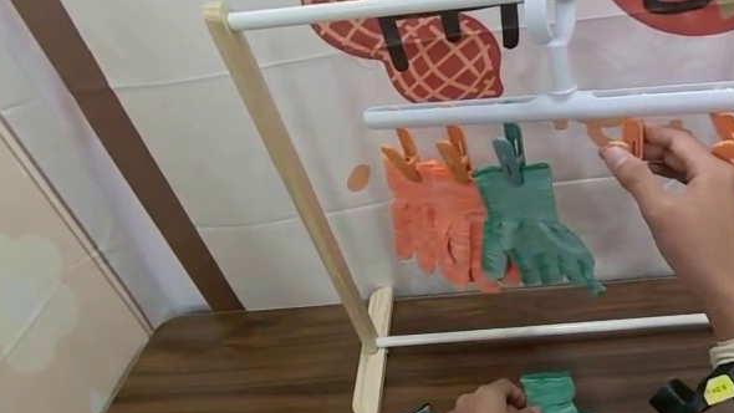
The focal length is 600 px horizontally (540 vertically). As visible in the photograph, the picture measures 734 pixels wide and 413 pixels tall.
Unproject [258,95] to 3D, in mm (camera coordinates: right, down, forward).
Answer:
(-78, -91, 478)

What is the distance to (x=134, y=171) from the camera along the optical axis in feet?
2.383

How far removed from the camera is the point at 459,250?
586 millimetres

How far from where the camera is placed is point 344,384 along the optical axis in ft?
2.288

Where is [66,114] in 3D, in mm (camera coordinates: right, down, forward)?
(-308, -104, 704)

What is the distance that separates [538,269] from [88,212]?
0.522 m

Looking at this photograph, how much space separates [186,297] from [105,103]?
0.307 meters

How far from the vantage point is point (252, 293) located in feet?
2.739

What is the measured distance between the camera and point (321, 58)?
2.021 ft

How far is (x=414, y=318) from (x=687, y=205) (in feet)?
1.548

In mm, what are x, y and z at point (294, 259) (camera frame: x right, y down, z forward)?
(-89, 76, 785)

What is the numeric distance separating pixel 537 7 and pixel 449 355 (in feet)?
1.504

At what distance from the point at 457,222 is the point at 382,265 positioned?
0.823ft

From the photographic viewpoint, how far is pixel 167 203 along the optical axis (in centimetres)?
75.1

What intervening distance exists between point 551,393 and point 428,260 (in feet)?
0.677

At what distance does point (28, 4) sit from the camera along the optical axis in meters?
0.619

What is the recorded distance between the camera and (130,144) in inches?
27.45

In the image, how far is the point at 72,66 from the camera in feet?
2.120
